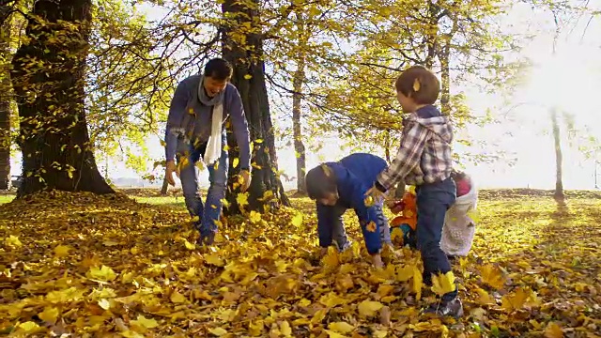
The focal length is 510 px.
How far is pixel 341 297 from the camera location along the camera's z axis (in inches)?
119

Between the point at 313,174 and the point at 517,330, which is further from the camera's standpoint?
the point at 313,174

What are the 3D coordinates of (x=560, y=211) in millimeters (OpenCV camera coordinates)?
(6899, 1135, 13594)

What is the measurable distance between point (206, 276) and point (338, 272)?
91 centimetres

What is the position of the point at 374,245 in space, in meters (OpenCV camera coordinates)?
(0.49, 0.51, 3.41)

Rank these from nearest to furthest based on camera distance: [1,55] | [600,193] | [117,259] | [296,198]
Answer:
[117,259], [1,55], [296,198], [600,193]

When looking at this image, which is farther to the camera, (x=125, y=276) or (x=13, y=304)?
(x=125, y=276)

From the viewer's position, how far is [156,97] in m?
7.79

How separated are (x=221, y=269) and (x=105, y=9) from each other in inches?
331

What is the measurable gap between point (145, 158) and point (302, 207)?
10.6 m

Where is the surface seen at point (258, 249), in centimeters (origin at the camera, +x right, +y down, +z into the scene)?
(-36, 70, 443)

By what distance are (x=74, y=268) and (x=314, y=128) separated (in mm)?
4948

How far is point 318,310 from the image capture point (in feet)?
9.21

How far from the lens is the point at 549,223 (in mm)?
10070

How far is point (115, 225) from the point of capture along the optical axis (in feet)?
19.9

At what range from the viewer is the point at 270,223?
6.34 metres

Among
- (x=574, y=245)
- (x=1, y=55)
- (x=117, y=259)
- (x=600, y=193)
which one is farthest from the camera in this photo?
(x=600, y=193)

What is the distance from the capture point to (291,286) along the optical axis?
3.12 metres

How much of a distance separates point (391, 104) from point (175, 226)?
3276 millimetres

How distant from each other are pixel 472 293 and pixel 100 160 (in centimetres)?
1595

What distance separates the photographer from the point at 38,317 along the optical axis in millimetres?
2639

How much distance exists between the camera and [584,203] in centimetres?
1755

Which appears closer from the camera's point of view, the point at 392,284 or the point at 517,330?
the point at 517,330
